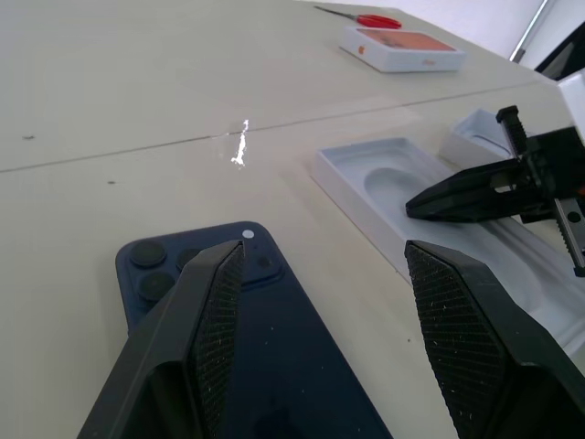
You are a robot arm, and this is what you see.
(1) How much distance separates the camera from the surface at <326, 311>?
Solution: 17 cm
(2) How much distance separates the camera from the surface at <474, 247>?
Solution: 23 cm
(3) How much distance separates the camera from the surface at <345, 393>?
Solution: 14 cm
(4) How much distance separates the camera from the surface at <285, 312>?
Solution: 16 cm
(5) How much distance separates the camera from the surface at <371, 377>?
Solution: 15 cm
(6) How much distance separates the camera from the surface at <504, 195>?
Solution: 22 cm
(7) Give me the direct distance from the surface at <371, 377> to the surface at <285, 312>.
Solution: 5 cm
